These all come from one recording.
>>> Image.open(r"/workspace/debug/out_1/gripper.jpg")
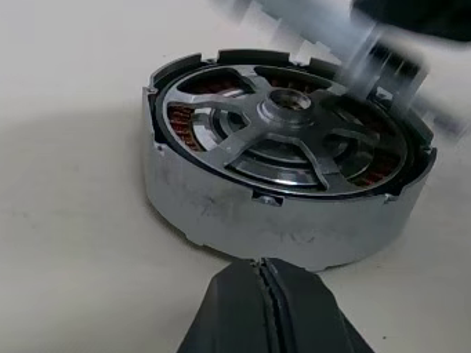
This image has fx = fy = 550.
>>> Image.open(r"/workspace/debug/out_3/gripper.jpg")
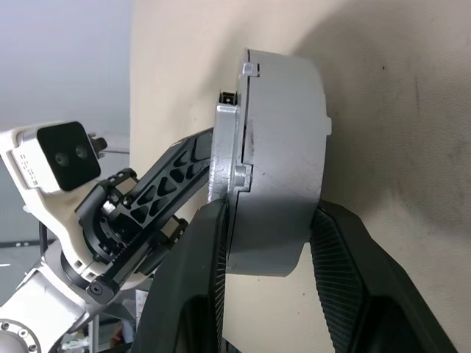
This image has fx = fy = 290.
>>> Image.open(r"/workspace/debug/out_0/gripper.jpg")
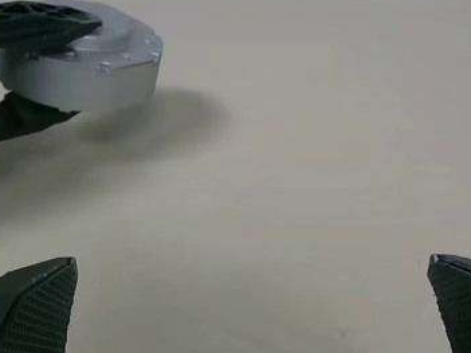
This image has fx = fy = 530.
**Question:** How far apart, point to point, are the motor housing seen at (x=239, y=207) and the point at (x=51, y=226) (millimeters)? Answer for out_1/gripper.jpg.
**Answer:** 55 millimetres

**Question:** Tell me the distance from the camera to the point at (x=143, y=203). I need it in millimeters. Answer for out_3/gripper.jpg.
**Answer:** 155 millimetres

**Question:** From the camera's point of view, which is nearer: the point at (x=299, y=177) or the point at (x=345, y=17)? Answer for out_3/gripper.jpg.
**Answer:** the point at (x=299, y=177)

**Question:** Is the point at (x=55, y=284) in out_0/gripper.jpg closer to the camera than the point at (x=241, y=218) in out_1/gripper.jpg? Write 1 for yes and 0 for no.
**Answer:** 1

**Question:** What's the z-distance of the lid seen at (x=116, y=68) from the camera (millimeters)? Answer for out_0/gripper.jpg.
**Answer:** 254 millimetres

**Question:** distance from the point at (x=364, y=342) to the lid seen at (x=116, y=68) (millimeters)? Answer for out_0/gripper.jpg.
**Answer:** 165 millimetres

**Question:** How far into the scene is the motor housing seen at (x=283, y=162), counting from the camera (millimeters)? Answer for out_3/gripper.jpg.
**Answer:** 83 millimetres

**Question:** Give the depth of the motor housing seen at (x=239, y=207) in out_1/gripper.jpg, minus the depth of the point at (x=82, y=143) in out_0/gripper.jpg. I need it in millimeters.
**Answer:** -177 millimetres

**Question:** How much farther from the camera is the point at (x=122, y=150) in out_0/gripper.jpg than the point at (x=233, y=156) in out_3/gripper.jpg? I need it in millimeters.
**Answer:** 221 millimetres

